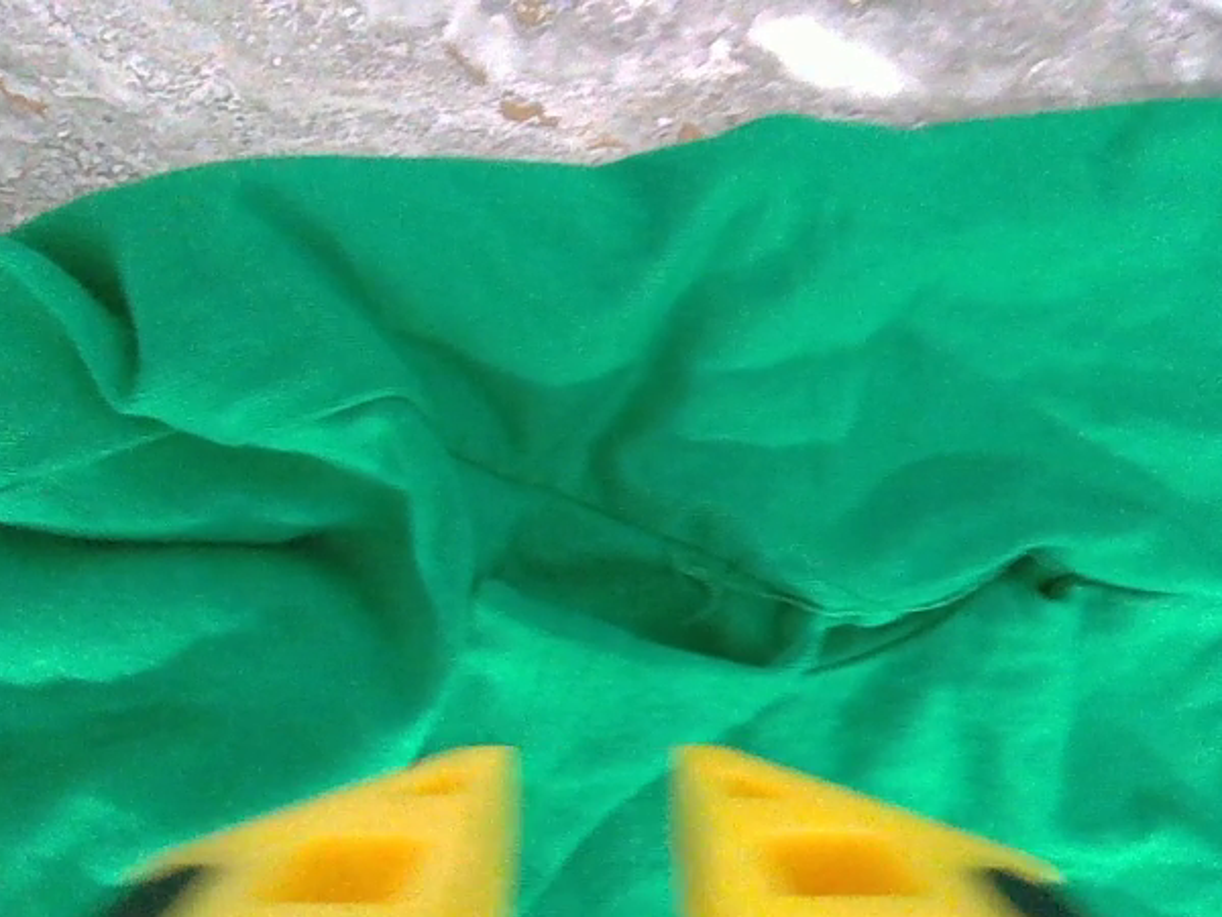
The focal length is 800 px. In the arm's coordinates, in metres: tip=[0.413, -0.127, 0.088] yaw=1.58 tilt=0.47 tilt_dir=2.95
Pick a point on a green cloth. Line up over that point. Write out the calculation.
Green cloth: pixel (785, 439)
Where the gripper would land: (561, 685)
Offset right in the picture ≈ 0.043 m
Offset up in the picture ≈ 0.046 m
Picture right, in the arm's axes = (cos(yaw), sin(yaw)) = (cos(1.58), sin(1.58)) = (-0.009, 1.000)
Picture up, in the arm's axes = (-sin(yaw), cos(yaw)) = (-1.000, -0.009)
Move = offset right × picture right + offset up × picture up = 0.043 × (-0.009, 1.000) + 0.046 × (-1.000, -0.009) = (-0.046, 0.043) m
New position = tip + move = (0.413, -0.127) + (-0.046, 0.043) = (0.367, -0.084) m
Distance to move = √((-0.046)² + 0.043²) = 0.063 m
Lined up before the move (within 0.02 m)? 0.063 ≥ 0.02, so no
